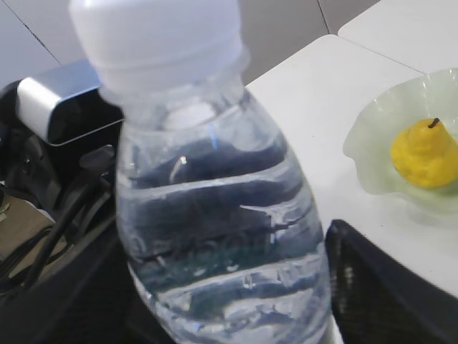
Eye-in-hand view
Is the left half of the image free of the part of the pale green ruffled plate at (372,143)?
Yes.
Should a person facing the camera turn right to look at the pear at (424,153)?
No.
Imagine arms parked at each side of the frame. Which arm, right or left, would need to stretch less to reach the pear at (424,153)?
Right.
